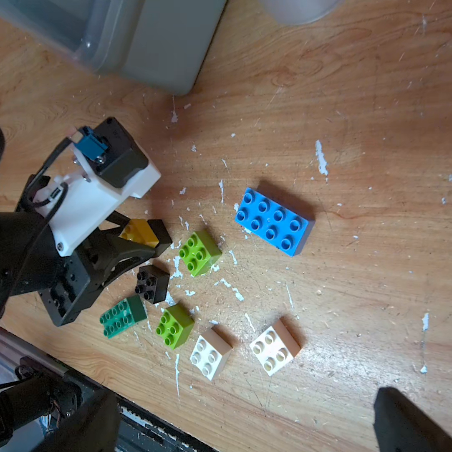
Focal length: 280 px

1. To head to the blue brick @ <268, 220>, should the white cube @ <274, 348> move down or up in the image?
Up.
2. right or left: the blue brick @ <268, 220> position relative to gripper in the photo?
Right.
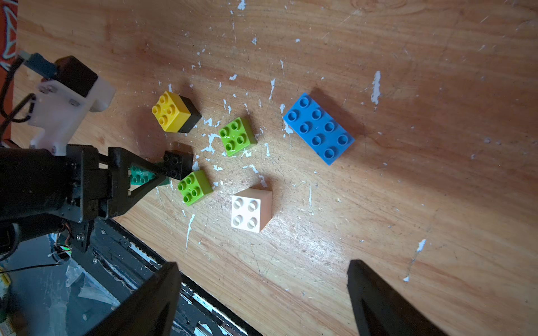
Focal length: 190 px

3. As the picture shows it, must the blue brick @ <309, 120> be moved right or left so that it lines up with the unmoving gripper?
Left.
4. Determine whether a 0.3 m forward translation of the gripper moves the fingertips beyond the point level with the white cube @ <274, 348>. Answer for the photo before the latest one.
Yes.
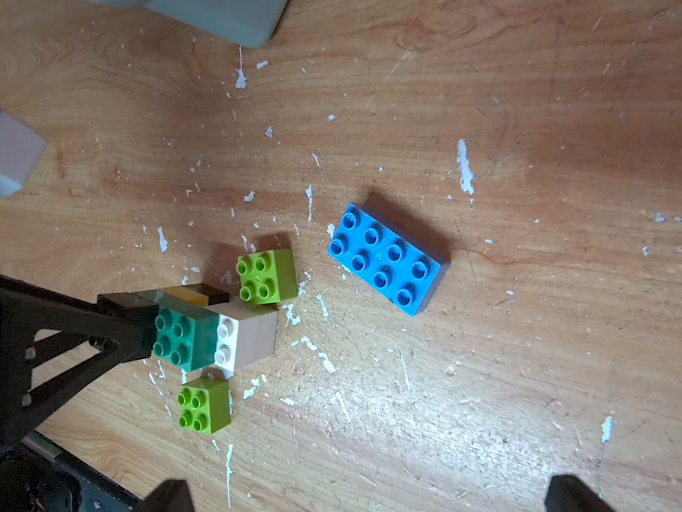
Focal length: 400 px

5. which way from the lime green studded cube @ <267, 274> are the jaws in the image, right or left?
Right.
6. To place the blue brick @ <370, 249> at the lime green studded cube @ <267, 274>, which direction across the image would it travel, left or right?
Left.
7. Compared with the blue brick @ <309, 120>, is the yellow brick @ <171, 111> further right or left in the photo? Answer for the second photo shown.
Left.
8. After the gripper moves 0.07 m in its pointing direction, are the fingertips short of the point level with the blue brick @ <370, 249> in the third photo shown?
Yes.
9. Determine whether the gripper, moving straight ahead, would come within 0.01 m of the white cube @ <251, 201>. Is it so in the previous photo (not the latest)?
No.
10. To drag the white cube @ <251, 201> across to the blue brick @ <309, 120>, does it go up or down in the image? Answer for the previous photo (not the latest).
Up.
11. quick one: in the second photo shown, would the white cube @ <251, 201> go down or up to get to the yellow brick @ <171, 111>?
Up.
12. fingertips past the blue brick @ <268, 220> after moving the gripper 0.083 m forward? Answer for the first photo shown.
No.
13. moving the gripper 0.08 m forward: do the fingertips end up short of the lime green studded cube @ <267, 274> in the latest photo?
Yes.
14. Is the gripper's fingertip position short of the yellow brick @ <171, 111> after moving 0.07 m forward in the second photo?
Yes.
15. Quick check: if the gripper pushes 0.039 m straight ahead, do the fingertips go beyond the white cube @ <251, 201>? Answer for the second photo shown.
No.
